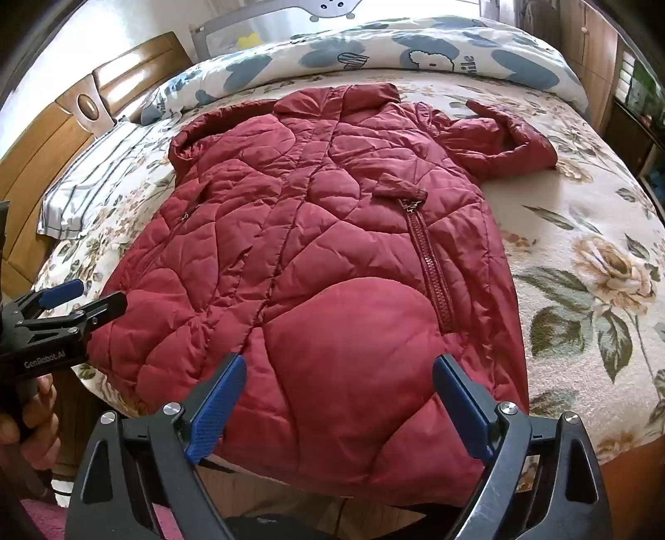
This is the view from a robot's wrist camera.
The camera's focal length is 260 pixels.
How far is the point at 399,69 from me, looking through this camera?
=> 0.633 meters
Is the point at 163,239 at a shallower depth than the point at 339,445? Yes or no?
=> no
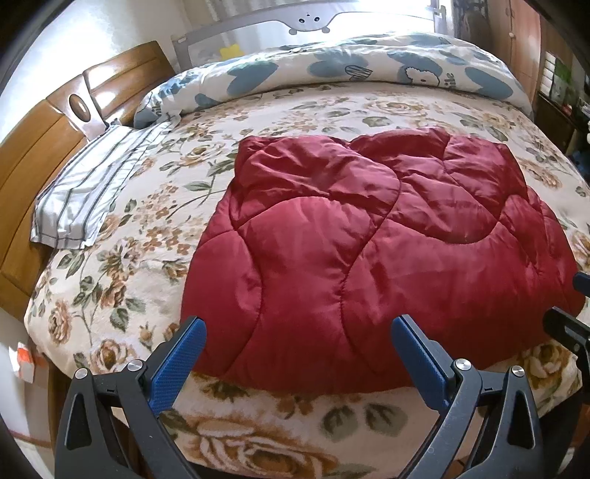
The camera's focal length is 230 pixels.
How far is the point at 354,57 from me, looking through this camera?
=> 0.637 meters
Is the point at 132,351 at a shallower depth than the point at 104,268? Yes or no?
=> yes
